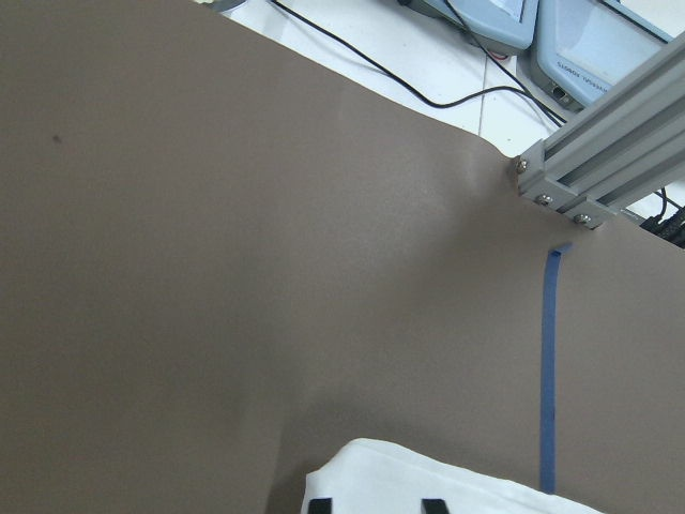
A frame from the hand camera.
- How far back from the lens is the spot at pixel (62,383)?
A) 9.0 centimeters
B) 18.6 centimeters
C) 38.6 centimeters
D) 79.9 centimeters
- B)
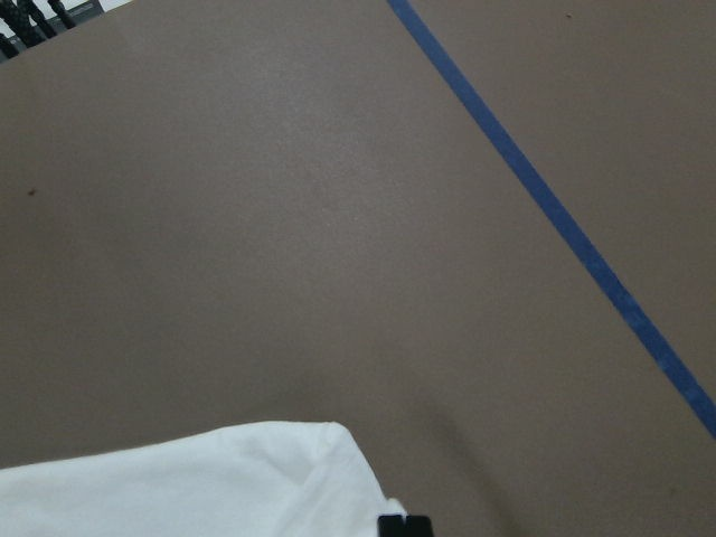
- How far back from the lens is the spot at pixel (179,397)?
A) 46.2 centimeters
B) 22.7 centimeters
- B)
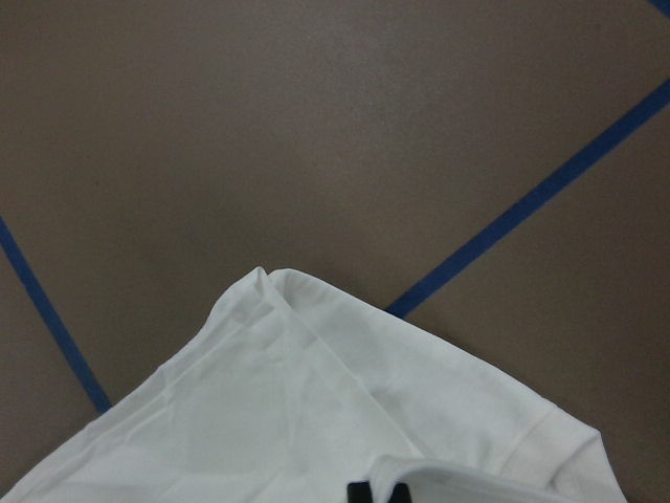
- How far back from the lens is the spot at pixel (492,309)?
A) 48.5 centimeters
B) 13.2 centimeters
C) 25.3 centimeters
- C)
